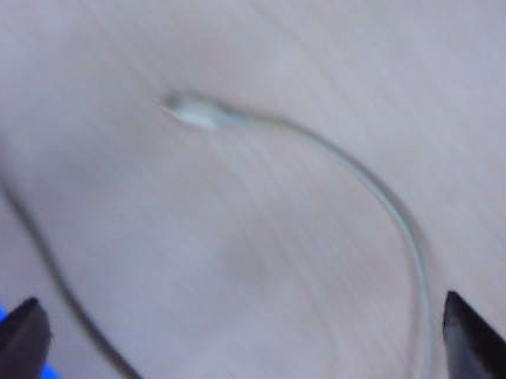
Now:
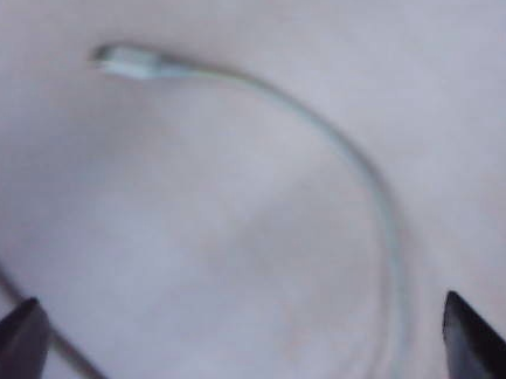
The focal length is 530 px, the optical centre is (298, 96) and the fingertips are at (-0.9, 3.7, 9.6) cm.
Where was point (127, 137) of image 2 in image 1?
[188, 172]
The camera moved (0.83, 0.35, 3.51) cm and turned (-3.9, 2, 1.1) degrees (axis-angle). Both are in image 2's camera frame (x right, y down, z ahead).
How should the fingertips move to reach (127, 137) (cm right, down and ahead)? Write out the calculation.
In image 1: (188, 172)
Lens distortion: small
Without the rotation = (188, 172) rotated by (3.9, -2, -1.1) degrees = (171, 138)
Shift in x = 171 - 127 = 44 px
Pixels from centre = 171 - 298 = -127 px
Depth = (focal length × move right - pixels from centre × move ahead) / shift = (530 × 0.83 - (-127) × 3.51) / 44 = (439.9 - (-445.77)) / 44 = 885.67 / 44 = 20.1 cm
Right of the camera = (x - centre x) × depth / focal length = (127 - 298) × 20.1 / 530 = -6.5 cm
Down from the camera = (y - centre y) × depth / focal length = (137 - 96) × 20.1 / 530 = 1.6 cm
From the fingertips = (right, down, depth) - fingertips = (-6.5, 1.6, 20.1) - (-0.9, 3.7, 9.6) = (-5.6, -2.1, 10.5) cm
If I closed now, would that point be between the fingertips? no
